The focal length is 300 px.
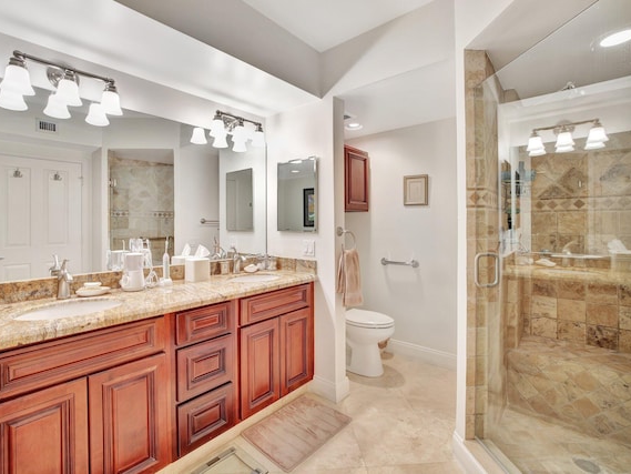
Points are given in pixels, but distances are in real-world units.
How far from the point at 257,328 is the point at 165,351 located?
585 millimetres

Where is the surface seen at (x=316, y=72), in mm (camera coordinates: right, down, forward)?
(4, -1241, 2302)

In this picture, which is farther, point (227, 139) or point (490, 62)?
point (227, 139)

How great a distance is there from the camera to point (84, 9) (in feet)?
4.30

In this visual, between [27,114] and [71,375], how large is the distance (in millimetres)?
1348

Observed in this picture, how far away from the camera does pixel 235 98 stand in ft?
7.56

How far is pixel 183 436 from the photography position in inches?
60.4

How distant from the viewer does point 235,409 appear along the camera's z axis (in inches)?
71.0

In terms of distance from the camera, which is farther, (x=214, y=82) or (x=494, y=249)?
(x=214, y=82)

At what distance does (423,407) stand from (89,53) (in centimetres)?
304

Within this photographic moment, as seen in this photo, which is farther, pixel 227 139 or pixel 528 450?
pixel 227 139

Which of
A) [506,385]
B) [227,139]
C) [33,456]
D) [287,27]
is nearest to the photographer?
[33,456]

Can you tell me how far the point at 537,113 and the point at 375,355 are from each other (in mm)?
2062

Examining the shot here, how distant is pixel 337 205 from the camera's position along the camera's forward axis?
2.29 meters

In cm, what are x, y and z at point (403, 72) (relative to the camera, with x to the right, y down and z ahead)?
(55, -104, 194)

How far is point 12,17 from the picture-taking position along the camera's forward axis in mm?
1336

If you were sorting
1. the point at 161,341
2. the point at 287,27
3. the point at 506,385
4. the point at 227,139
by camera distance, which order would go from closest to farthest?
the point at 161,341
the point at 506,385
the point at 287,27
the point at 227,139

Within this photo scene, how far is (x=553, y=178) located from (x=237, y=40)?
77.0 inches

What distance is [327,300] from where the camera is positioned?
231 centimetres

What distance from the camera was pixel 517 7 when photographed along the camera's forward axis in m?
1.28

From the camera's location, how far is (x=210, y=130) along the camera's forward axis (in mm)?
2337

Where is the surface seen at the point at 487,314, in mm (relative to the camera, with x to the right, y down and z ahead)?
(919, 417, 1665)

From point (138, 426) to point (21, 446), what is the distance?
1.33 ft
